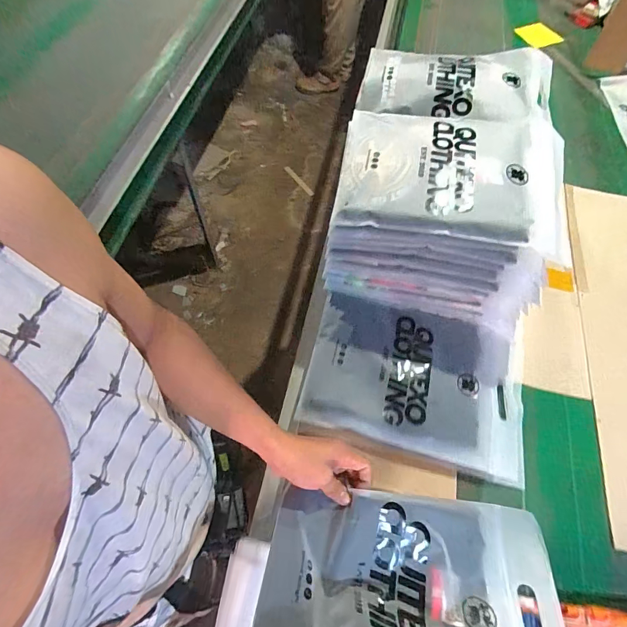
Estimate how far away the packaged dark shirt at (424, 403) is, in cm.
62.0
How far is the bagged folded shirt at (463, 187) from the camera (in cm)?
57.7
